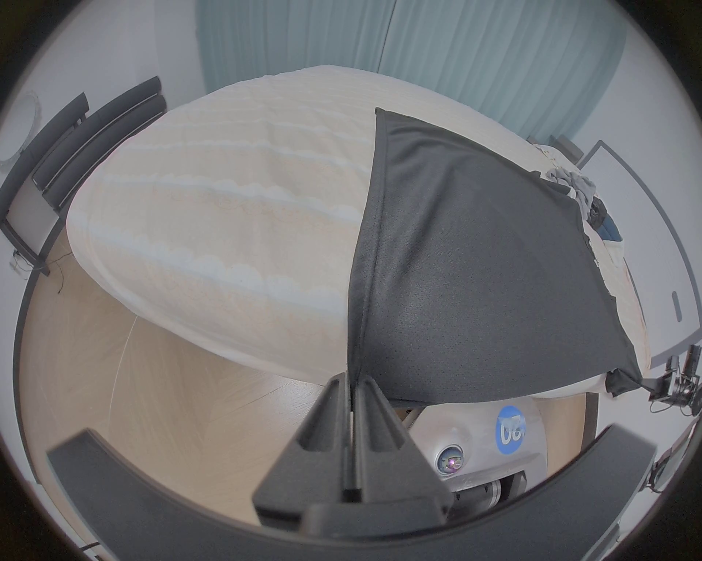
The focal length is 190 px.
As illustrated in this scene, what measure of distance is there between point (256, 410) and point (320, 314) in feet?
1.572

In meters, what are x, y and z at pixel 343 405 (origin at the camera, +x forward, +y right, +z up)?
(0.067, -0.003, -0.049)

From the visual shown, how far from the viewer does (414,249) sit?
135mm

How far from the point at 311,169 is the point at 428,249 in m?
0.136

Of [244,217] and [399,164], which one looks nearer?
[244,217]

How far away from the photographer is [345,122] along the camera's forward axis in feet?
0.790

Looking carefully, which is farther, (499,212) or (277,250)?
(499,212)

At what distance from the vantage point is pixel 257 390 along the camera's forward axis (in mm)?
422

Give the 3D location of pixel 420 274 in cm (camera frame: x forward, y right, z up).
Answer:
(13.0, 5.0, 0.5)

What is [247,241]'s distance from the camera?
0.125 meters

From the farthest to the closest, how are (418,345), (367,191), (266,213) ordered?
1. (367,191)
2. (266,213)
3. (418,345)

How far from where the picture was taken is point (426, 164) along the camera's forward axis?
18.6 centimetres

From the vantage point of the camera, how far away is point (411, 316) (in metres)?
0.121

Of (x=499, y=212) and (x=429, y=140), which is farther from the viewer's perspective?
(x=429, y=140)

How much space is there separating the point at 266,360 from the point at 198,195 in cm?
16.5

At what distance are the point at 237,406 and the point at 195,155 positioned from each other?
0.546 metres

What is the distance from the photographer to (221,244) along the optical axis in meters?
0.121

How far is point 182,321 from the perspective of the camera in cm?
14.3

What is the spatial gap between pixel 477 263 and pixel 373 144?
0.199 m

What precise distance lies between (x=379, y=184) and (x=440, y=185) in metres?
0.065

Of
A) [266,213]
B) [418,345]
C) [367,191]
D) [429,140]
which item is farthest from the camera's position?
[429,140]

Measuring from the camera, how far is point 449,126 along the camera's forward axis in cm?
34.4

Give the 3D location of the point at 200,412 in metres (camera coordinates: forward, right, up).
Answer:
(0.365, -0.409, -0.359)
